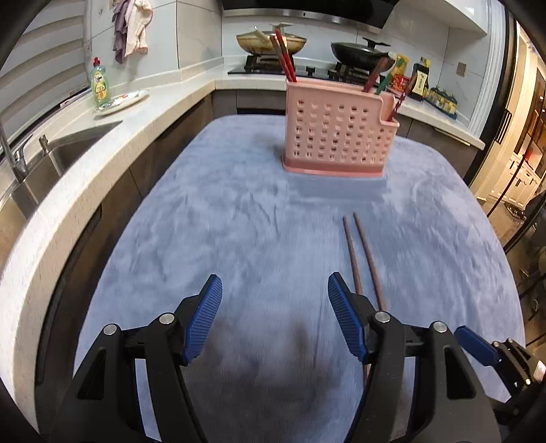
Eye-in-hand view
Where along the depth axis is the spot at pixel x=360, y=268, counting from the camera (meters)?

0.221

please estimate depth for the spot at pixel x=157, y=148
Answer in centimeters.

39.5

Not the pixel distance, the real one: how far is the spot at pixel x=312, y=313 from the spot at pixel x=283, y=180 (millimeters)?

204

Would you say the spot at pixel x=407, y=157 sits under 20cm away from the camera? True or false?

False

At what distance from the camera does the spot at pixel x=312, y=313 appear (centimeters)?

18.8

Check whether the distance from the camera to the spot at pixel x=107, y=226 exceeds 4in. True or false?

True

